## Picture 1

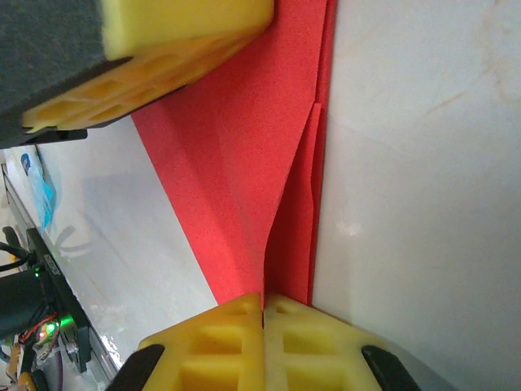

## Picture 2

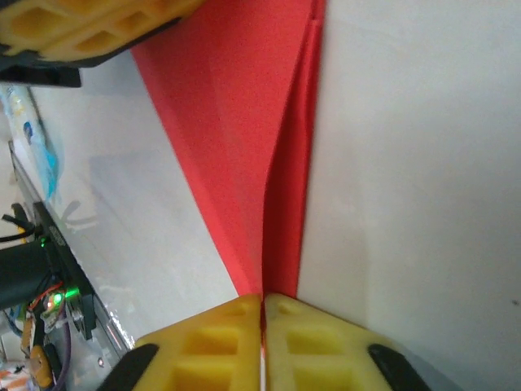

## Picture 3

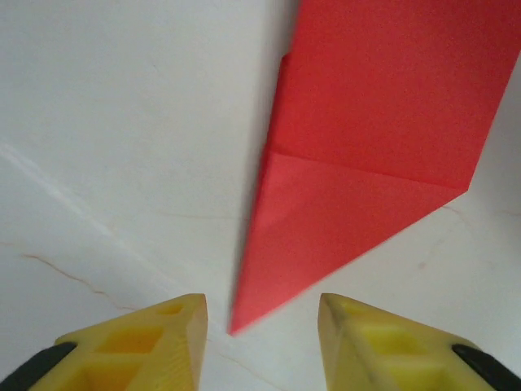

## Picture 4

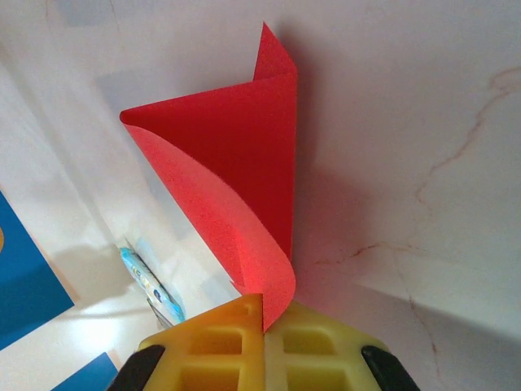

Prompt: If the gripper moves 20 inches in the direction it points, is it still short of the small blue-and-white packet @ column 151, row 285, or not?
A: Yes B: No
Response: B

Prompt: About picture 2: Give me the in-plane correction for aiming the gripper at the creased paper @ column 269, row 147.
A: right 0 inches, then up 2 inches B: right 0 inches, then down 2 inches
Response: A

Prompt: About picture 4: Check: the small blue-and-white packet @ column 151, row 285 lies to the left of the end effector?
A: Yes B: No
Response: A

